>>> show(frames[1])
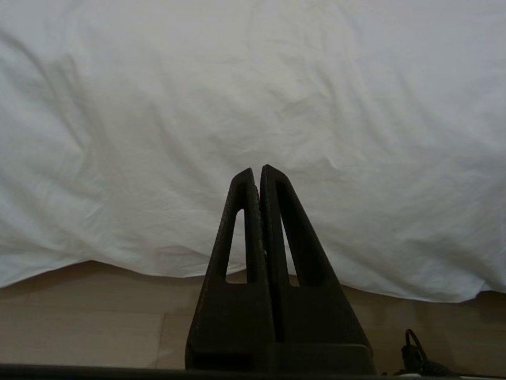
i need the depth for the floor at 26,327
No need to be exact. ~28 inches
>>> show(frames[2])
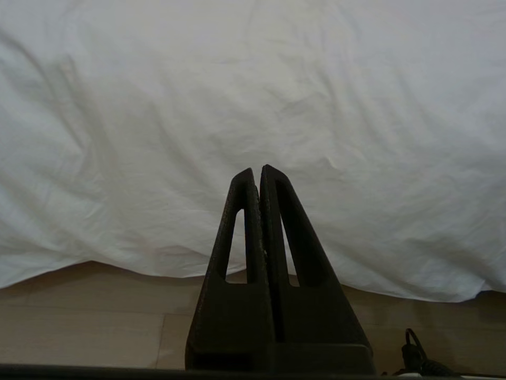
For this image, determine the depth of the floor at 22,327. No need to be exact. ~28 inches
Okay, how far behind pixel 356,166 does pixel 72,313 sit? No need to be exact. ~13 inches
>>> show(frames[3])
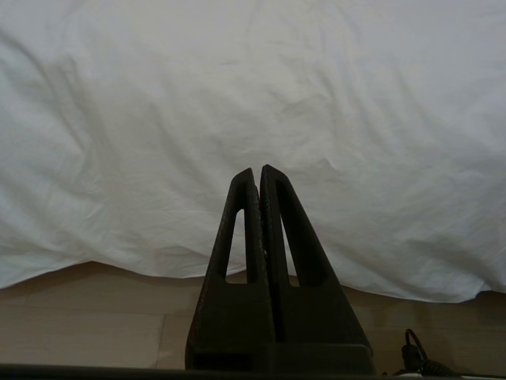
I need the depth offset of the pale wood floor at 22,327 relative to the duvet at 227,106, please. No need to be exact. ~13 inches
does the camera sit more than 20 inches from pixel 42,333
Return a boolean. True
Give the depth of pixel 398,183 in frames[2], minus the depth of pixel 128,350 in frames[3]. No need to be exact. -12 inches
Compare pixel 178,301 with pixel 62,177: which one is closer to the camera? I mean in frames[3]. Pixel 62,177
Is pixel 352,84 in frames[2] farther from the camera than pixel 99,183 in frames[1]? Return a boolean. False
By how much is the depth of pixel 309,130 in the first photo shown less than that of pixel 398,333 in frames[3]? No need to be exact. 14 inches
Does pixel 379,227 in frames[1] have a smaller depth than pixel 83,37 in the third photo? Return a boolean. False
